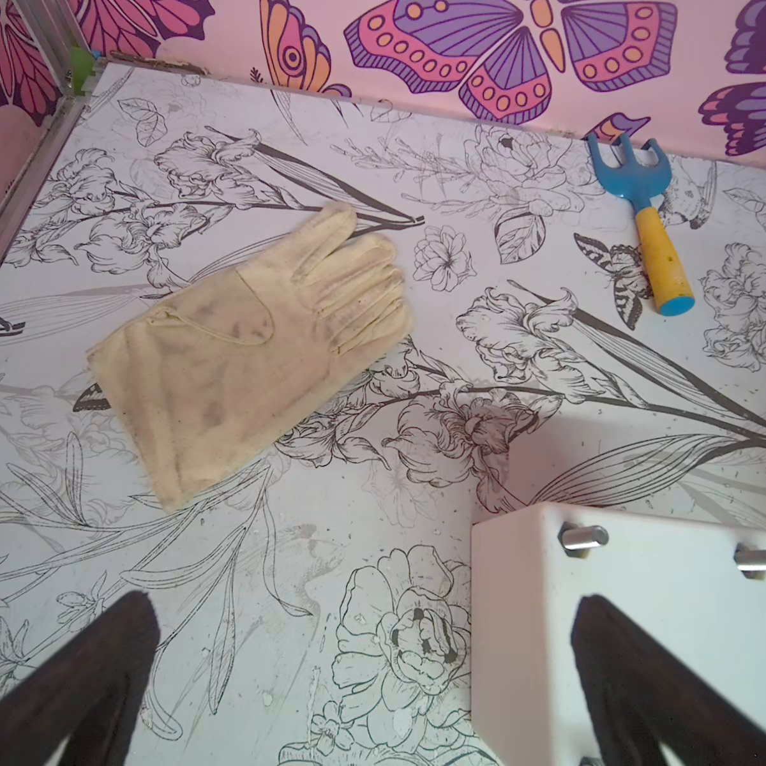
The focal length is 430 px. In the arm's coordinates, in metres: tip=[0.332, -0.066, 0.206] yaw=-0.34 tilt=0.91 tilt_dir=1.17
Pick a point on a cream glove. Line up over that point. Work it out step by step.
Cream glove: at (252, 351)
Spot straight below the gripper: (340, 602)
Error right in the picture ≈ -0.070 m
Error up in the picture ≈ 0.160 m
Picture right, in the arm's axes = (cos(yaw), sin(yaw)) = (cos(-0.34), sin(-0.34)) = (0.943, -0.333)
Picture up, in the arm's axes = (-sin(yaw), cos(yaw)) = (0.333, 0.943)
Move = error right * picture right + error up * picture up = -0.070 * (0.943, -0.333) + 0.160 * (0.333, 0.943) = (-0.013, 0.174) m
Goal = tip + move = (0.332, -0.066) + (-0.013, 0.174) = (0.319, 0.108) m
Distance to move = sqrt((-0.013)^2 + 0.174^2) = 0.174 m
Lined up before the move (within 0.02 m)? 0.174 >= 0.02, so no
